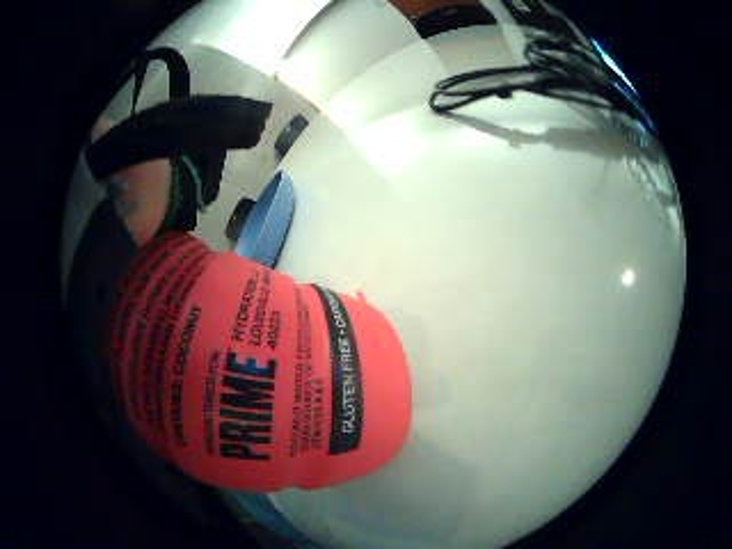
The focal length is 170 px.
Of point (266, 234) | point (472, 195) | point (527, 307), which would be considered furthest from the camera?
point (266, 234)

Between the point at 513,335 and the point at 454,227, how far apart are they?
43 millimetres

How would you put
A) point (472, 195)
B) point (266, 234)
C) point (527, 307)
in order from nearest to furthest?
point (527, 307)
point (472, 195)
point (266, 234)

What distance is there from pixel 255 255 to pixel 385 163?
143 millimetres

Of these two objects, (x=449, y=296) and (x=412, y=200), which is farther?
(x=412, y=200)

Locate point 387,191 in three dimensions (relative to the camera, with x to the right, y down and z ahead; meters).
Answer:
(0.009, -0.042, 0.094)

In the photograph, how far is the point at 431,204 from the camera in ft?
0.236

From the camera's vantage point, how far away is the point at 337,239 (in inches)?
4.33

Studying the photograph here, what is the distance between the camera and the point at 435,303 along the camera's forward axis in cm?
5.7

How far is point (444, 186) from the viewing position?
0.070 meters

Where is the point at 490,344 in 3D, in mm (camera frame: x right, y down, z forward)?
(35, 23, 41)

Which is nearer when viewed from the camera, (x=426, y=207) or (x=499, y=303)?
(x=499, y=303)

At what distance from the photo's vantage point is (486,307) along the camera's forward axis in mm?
46

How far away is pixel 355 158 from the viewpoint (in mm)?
134

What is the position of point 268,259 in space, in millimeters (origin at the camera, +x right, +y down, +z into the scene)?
(-104, -5, 158)

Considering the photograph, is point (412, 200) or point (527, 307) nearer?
point (527, 307)

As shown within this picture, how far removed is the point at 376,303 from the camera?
7.4cm

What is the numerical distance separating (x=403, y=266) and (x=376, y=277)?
15mm

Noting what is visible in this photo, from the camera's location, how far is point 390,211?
0.087 metres

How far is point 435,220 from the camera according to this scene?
6.8 cm

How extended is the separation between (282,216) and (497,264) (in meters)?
0.184
